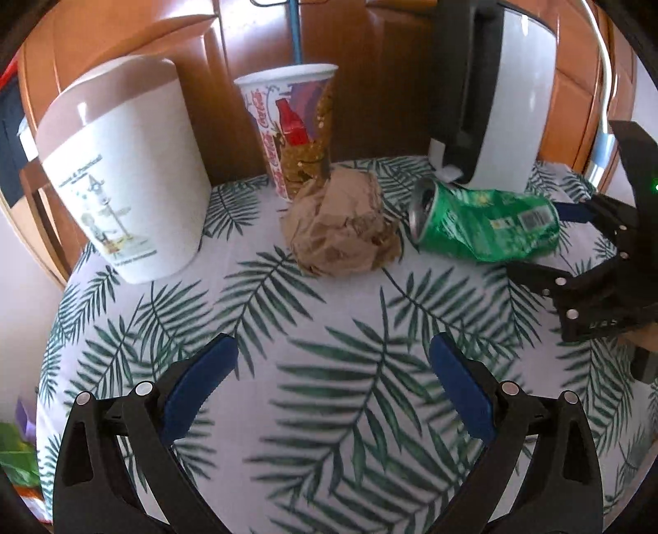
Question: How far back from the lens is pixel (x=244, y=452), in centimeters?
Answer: 11.0

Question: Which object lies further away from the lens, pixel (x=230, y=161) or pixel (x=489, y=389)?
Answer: pixel (x=230, y=161)

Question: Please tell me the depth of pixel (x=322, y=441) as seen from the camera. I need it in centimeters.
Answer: 11.5

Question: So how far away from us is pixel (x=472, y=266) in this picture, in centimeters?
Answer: 18.3

